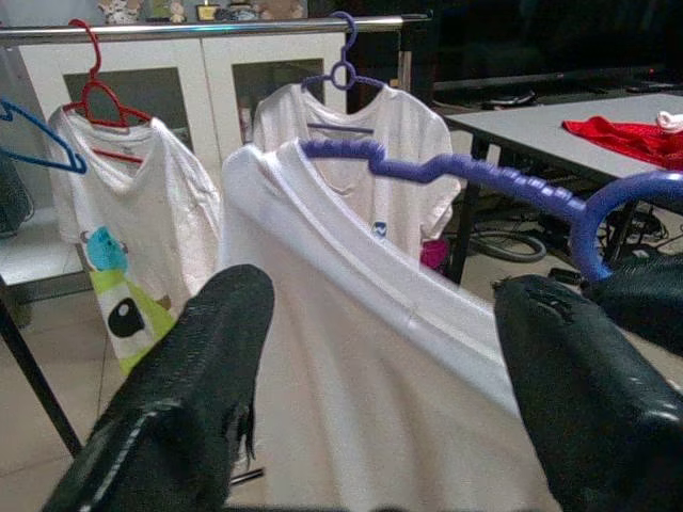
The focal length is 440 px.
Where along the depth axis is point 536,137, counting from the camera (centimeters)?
I'd estimate 82.2 centimeters.
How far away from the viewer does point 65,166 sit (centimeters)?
About 49.9 centimeters.
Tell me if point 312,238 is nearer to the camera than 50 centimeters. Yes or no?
Yes
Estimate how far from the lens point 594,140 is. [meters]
0.820 meters.
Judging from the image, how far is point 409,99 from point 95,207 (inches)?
They're about 20.0 inches apart.
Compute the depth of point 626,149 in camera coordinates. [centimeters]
I'd estimate 78.0 centimeters.
